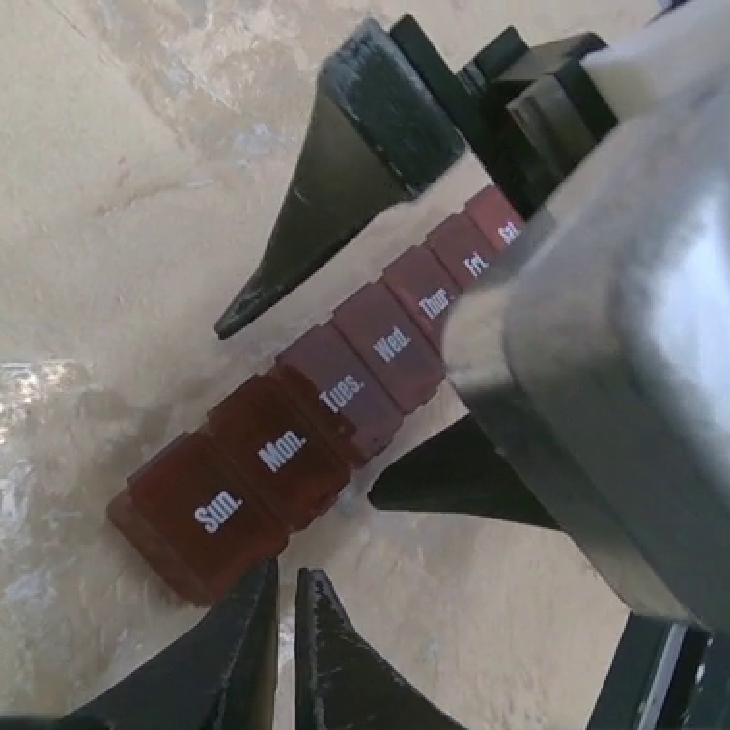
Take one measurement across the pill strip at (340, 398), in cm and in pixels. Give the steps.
Physical size: about 4.0 cm
Edge pixels: (294, 343), (383, 450)
Size in pixels = sqrt((383 - 294)^2 + (450 - 343)^2) = 139 px
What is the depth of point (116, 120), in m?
0.230
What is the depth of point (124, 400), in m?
0.206
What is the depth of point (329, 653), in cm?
10.0
